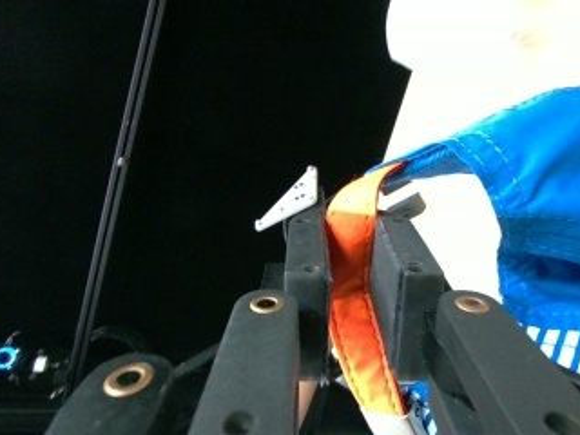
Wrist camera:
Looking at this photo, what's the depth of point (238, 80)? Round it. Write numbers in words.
one hundred eighteen centimetres
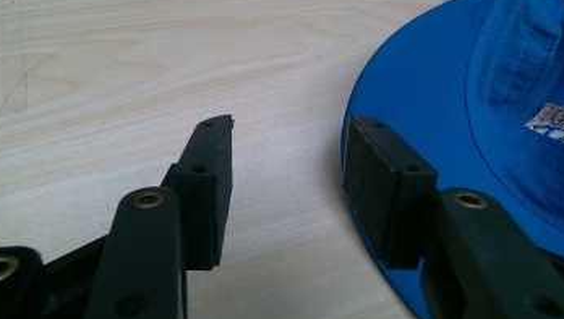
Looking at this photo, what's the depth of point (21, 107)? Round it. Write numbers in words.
fifteen centimetres
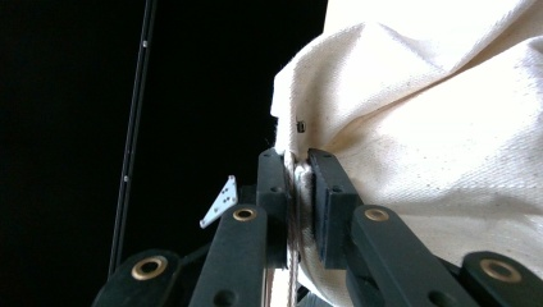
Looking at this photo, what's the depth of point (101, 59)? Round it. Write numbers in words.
one hundred six centimetres
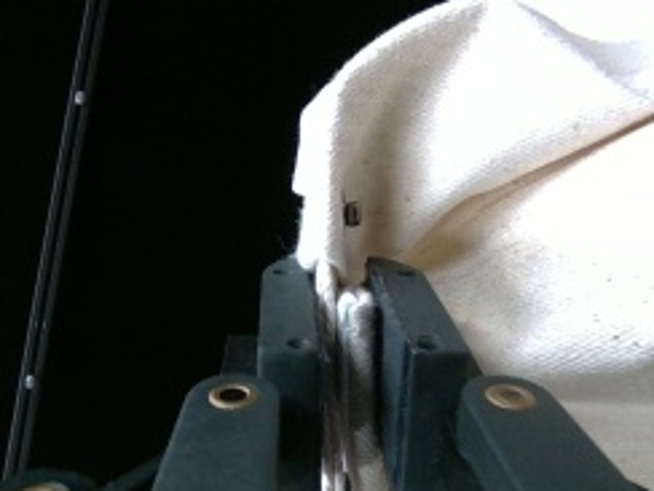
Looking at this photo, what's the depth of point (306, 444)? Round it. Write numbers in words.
eight centimetres
